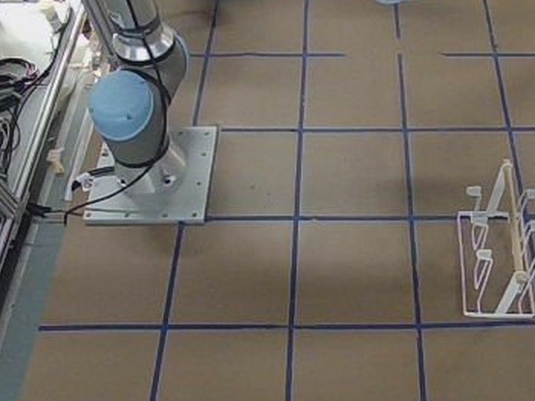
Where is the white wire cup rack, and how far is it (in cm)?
(497, 271), 111.7 cm
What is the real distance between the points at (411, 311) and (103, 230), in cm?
65.6
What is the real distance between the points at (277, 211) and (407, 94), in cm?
44.2
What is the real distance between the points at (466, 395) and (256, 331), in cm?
40.3
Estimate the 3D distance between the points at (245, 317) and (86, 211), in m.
0.42
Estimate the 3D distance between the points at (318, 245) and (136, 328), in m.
0.38
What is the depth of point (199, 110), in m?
1.33
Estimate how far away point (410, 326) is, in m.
1.06
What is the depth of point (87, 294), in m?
1.10
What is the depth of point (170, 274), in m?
1.12
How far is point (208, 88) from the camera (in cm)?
136.4
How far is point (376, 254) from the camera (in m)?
1.14
